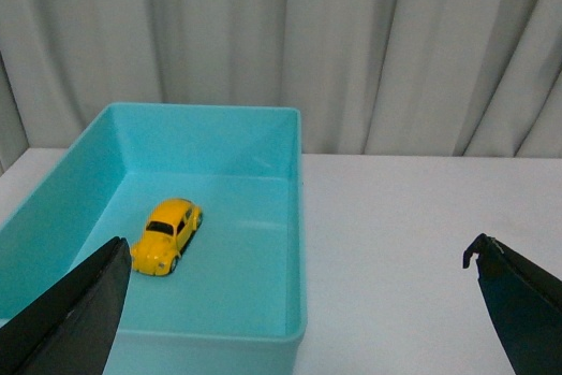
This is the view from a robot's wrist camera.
The toy near (175,219) sits on which side of the fingers, left or right?
Answer:
Left.
how much further does the gripper need to advance to be level with the toy near (175,219)
Roughly is fine.
Answer:
~238 mm.
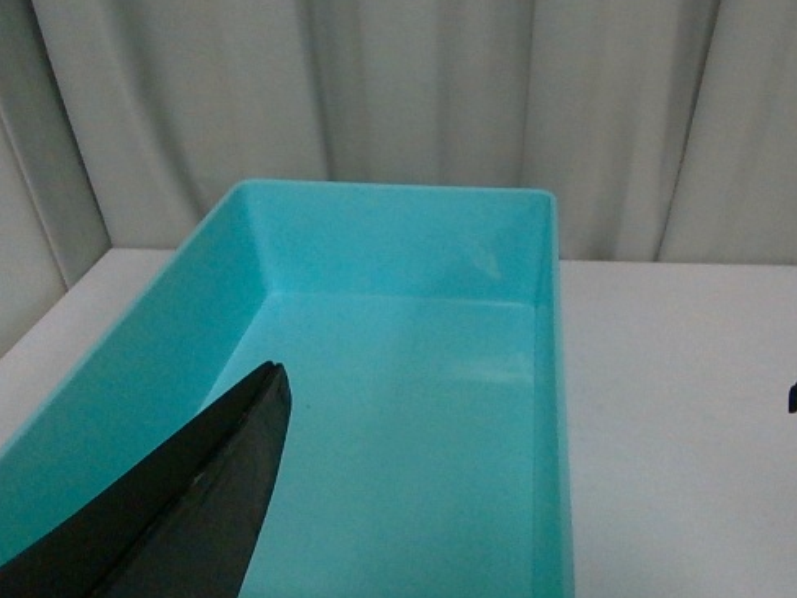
The turquoise bin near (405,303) sits on which side of the fingers, left or right?
Answer:
Left.
how much further does the gripper need to advance to be level with the turquoise bin
Roughly is fine.
Answer:
~353 mm.
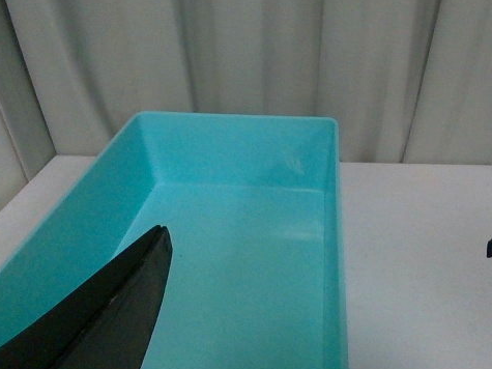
The turquoise bin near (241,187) sits on which side of the fingers, left or right?
Answer:
Left.
how much further does the gripper need to advance to be level with the turquoise bin
Roughly is fine.
Answer:
~356 mm.
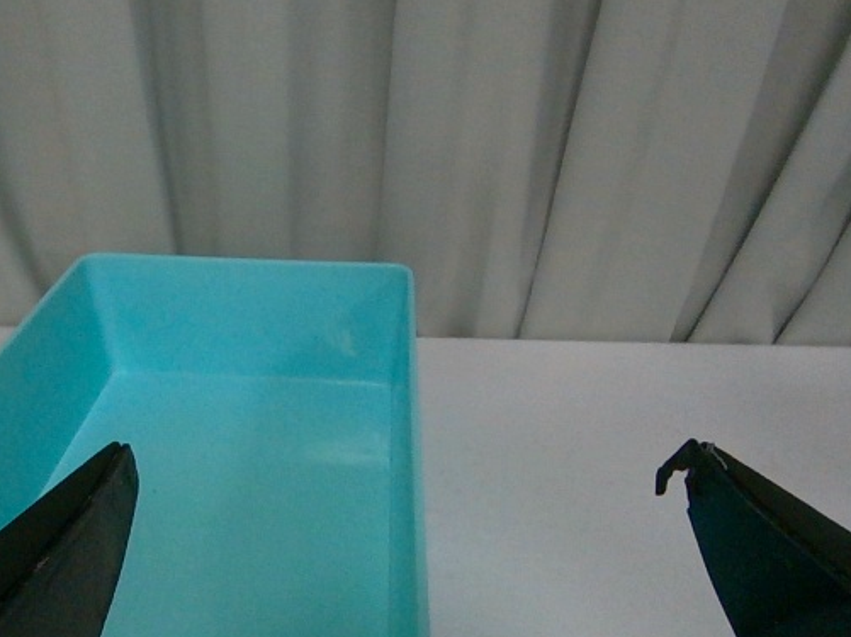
The turquoise bin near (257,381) sits on which side of the fingers, left or right?
Answer:
Left.
how much further does the gripper need to advance to be level with the turquoise bin
Roughly is fine.
Answer:
~352 mm.
